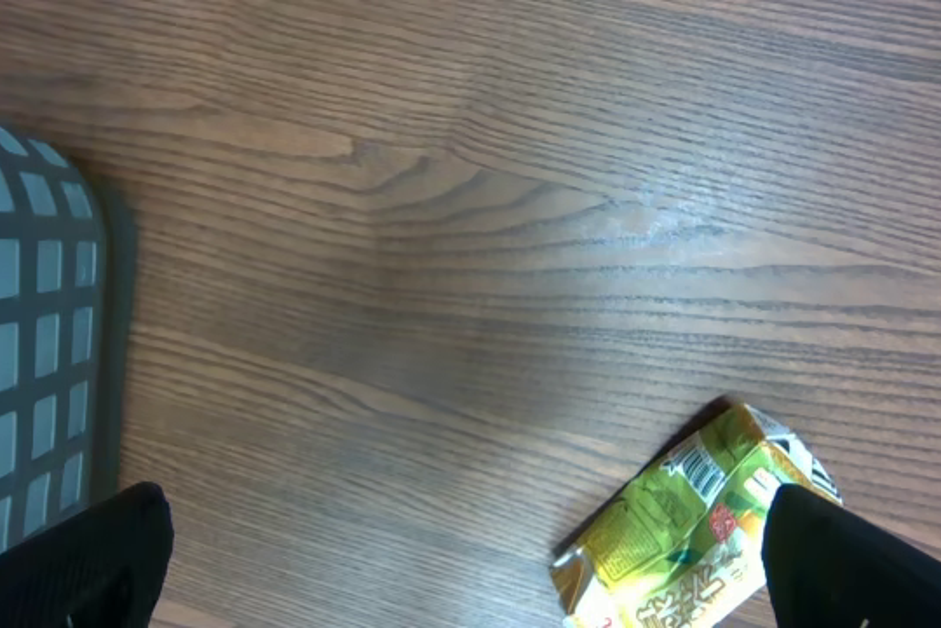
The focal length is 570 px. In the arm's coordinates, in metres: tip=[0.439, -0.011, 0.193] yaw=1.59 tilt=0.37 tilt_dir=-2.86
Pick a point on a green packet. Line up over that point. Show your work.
Green packet: pixel (657, 569)
Where the gripper would land: (493, 341)
Error right in the image ~ 0.077 m
Error up in the image ~ -0.096 m
Image right, in the arm's axes = (cos(yaw), sin(yaw)) = (cos(1.59), sin(1.59)) = (-0.019, 1.000)
Image up, in the arm's axes = (-sin(yaw), cos(yaw)) = (-1.000, -0.019)
Move = error right * image right + error up * image up = 0.077 * (-0.019, 1.000) + (-0.096) * (-1.000, -0.019) = (0.095, 0.079) m
New position = tip + move = (0.439, -0.011) + (0.095, 0.079) = (0.534, 0.068) m
Distance to move = sqrt(0.095**2 + 0.079**2) = 0.124 m
Already lined up (within 0.02 m)? 0.124 >= 0.02, so no
